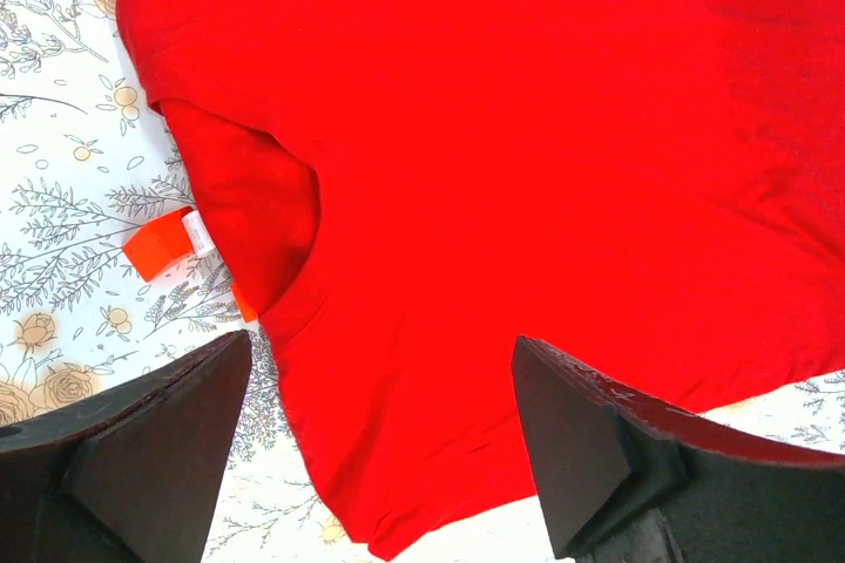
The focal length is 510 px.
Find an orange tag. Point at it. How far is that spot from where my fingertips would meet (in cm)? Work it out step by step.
Where the fingertips would meet: at (378, 350), depth ≈ 14.9 cm
Orange tag: at (157, 246), depth ≈ 28.7 cm
Ahead = object depth − fingertip depth = 28.7 − 14.9 = 13.8 cm
Right of the fingertips ≈ -12.8 cm
Down from the fingertips ≈ -4.2 cm
Distance = √(ahead² + right² + down²) = √(13.8² + (-12.8)² + (-4.2)²) = 19.3 cm
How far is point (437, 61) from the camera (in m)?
0.326
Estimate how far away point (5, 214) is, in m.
0.286
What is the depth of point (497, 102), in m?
0.336
